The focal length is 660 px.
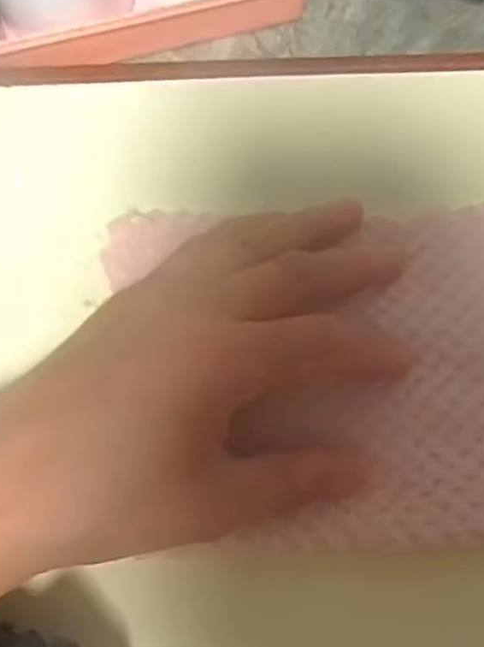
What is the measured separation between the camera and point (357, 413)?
22.1 cm

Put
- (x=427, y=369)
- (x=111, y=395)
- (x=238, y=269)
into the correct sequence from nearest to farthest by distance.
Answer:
(x=111, y=395), (x=238, y=269), (x=427, y=369)

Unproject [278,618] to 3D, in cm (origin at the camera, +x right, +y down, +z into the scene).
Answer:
(1.2, 9.5, 21.4)

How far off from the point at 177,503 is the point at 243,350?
0.045 meters

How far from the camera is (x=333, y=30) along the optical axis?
290mm

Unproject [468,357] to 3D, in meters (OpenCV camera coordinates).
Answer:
(0.079, 0.012, 0.226)

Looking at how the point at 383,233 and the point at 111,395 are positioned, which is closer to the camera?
the point at 111,395

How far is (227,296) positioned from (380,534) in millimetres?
92

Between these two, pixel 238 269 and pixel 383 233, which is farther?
pixel 383 233

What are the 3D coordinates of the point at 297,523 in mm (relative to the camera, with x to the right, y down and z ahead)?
(18, 64, 211)

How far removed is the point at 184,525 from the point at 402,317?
0.103 meters

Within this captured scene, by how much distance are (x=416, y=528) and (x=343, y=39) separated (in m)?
0.207

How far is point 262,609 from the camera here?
21.5 cm

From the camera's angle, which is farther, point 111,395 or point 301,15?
point 301,15

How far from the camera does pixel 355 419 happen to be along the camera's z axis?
221 mm

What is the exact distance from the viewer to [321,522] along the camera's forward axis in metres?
0.212

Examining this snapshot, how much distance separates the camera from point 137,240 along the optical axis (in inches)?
9.39

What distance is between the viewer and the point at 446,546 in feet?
0.684

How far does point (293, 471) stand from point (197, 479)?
0.103 ft

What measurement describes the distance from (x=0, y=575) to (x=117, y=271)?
10.6cm

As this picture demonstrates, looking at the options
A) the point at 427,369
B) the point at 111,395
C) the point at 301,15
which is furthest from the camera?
the point at 301,15

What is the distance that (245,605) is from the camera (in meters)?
0.216

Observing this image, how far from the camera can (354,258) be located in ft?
0.702
